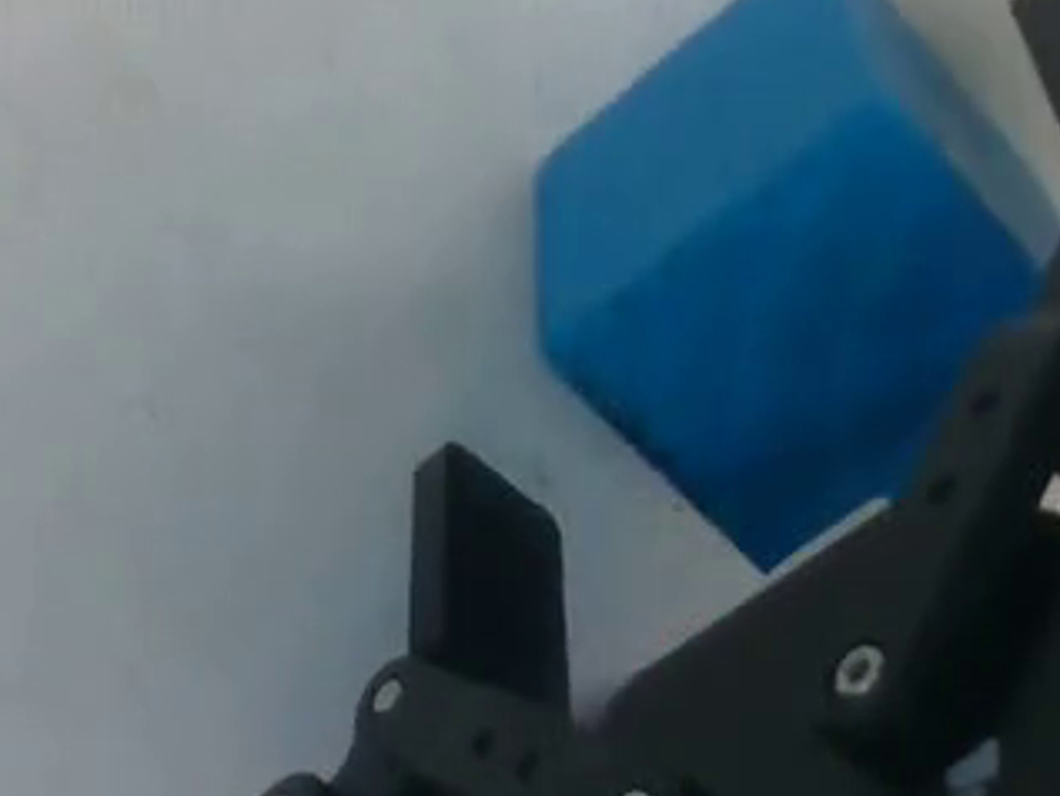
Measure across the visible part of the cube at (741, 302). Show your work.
Real size ≈ 6.2 cm
Edge pixels: (616, 428), (962, 82)
Size in the image = √((962 - 616)² + (428 - 82)²) = 489 px
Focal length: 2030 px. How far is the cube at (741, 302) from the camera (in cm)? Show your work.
Depth = focal length · real size / size in the image = 2030 · 6.2 / 489 = 25.7 cm
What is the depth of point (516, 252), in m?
0.281
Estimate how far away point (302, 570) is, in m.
0.314
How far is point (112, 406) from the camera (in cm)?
29.9
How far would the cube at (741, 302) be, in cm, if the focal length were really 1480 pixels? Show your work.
Depth = focal length · real size / size in the image = 1480 · 6.2 / 489 = 18.8 cm
